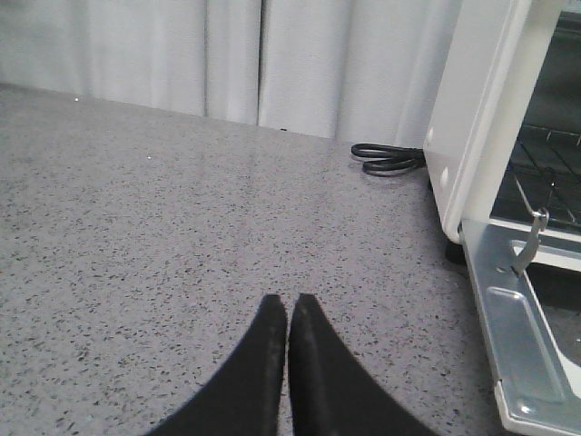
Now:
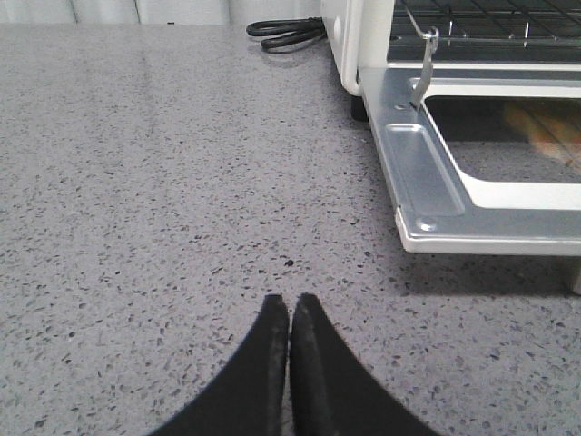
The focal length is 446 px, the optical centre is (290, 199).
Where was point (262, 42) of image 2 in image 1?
[364, 163]
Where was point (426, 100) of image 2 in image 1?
[527, 268]
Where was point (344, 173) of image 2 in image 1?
[436, 316]
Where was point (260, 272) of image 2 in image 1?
hidden
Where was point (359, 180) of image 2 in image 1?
[451, 328]
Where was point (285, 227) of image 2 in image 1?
[378, 363]
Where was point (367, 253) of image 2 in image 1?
[456, 411]
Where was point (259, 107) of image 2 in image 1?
[357, 229]
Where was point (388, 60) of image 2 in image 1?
[491, 216]
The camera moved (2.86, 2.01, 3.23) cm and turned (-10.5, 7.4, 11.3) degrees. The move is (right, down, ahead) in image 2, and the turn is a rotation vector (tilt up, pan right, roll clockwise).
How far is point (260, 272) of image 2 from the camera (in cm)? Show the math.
Same point in image 1: hidden, so can't triangulate
Depth by eye: about 19.6 cm
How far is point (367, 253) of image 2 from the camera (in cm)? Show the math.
Same point in image 1: (456, 411)
Lens distortion: small
Corrected for the turn = (456, 411) rotated by (10.5, -7.4, -11.3) degrees = (412, 285)
Parallax in x = 412 - 367 = 45 px
Pixels from centre = 412 - 290 = 122 px
Depth = (focal length * move right - pixels from centre * move ahead) / parallax = (446 * 2.86 - 122 * 3.23) / 45 = (1275.56 - 394.06) / 45 = 881.5 / 45 = 19.6 cm
